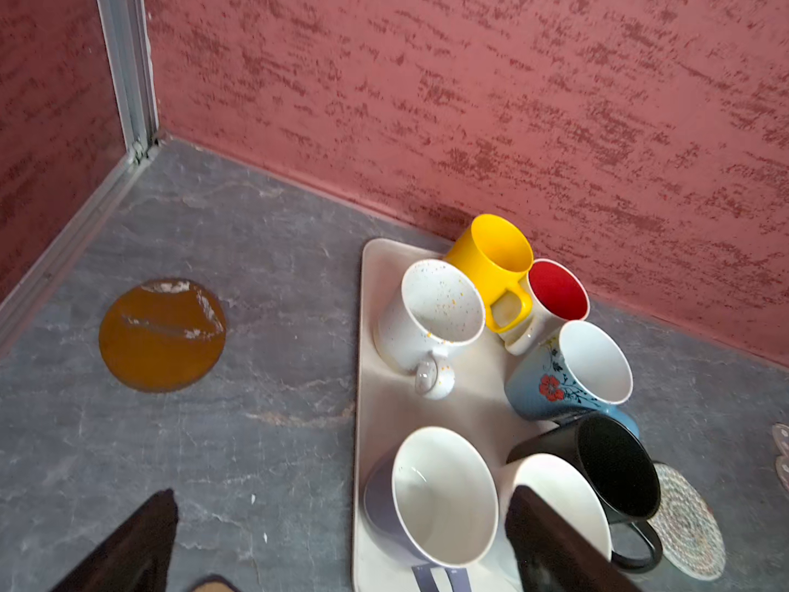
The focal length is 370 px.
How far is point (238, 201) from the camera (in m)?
0.479
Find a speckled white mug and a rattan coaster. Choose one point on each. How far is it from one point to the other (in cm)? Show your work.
Speckled white mug: at (413, 333), depth: about 34.0 cm
Rattan coaster: at (683, 523), depth: about 41.7 cm
Difference in the image plane: about 38.2 cm
Depth difference = 41.7 - 34.0 = 7.7 cm
Distance = sqrt(difference in the image plane^2 + depth difference^2) = sqrt(38.2^2 + 7.7^2) = 39.0 cm
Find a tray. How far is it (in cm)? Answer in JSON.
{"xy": [475, 411], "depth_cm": 41.4}
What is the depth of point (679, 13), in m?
0.333
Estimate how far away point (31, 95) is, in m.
0.339
